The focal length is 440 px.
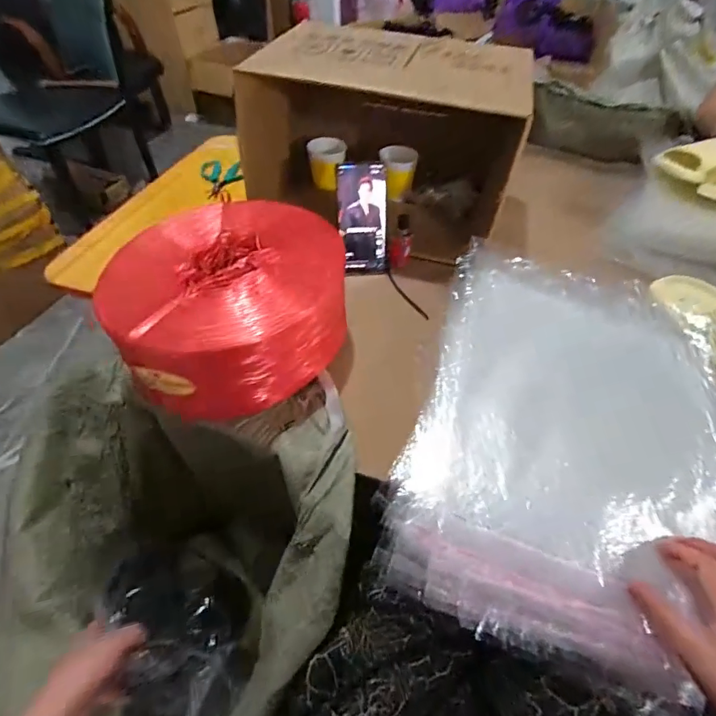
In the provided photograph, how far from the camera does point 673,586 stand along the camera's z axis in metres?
0.41

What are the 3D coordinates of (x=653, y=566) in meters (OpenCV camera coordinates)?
(0.289, 0.204, 0.430)

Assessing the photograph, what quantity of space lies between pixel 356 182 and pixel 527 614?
578 millimetres

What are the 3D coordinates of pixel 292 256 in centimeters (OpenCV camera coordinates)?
(-7.8, -12.0, 52.1)

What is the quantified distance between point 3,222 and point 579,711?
6.168 ft

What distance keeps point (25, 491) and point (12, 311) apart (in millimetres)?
1244

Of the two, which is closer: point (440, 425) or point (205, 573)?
point (440, 425)

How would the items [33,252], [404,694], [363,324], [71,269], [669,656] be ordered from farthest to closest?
[33,252], [71,269], [363,324], [404,694], [669,656]

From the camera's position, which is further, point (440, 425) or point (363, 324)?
point (363, 324)

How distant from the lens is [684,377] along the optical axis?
0.56 m

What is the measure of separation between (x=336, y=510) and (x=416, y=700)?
196mm

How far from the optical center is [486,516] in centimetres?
42.6

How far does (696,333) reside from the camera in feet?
1.91

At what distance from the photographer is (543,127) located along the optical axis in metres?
1.05

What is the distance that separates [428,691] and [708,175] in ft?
3.20

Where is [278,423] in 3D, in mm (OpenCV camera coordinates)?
(-93, 77, 513)

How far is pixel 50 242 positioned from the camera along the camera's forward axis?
1576mm

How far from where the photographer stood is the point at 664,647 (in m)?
0.38

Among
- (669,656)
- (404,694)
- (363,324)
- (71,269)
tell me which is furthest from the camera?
(71,269)

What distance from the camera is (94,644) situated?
18.44 inches

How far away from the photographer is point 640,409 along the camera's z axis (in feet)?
1.97

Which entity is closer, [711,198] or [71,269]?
[71,269]

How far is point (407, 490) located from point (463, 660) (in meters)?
0.18
